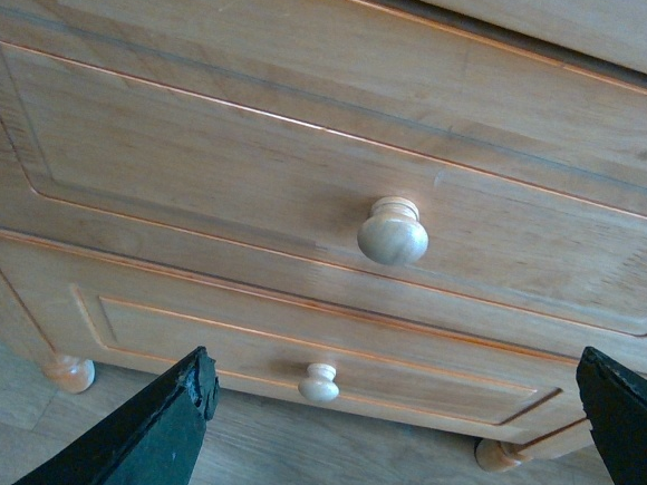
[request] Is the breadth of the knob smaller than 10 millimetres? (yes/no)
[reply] no
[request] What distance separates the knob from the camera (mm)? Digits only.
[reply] 155
